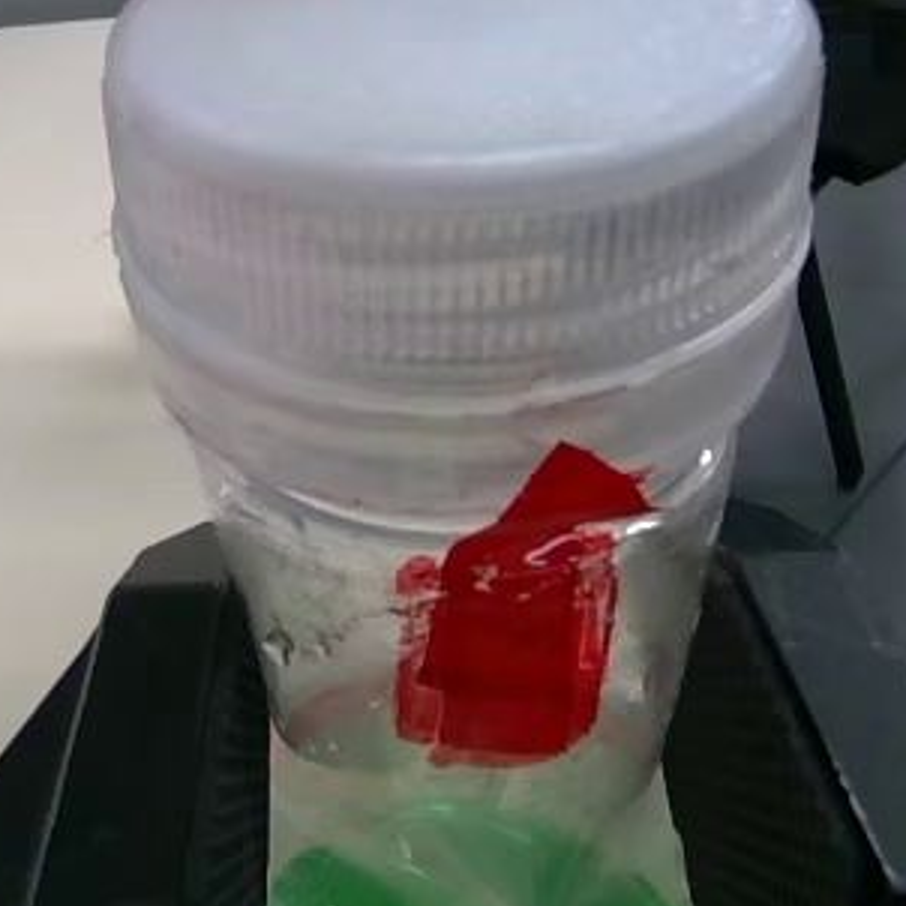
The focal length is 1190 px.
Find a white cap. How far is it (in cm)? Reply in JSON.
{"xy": [535, 73], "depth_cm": 5.9}
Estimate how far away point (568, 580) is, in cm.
6.5
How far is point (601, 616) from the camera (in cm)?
6.7
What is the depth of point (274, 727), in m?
0.08
